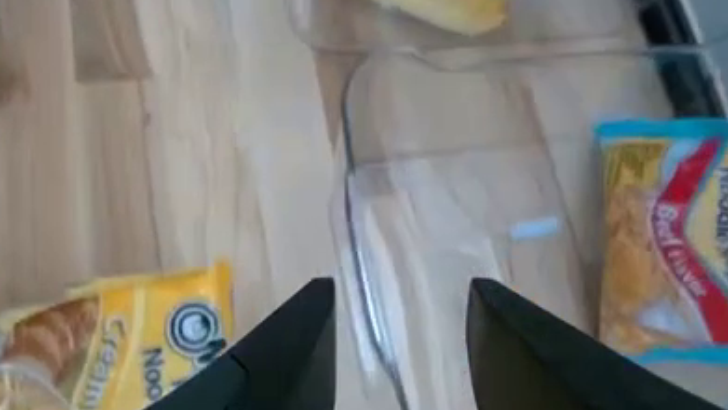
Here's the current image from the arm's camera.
For a straight-on approach to the yellow packet seen at (x=82, y=358), shift the end effector 0.122 metres left and 0.089 metres down.
In the pointing direction, the distance still to close between the jaws and the yellow packet seen at (x=82, y=358) is 0.107 metres.
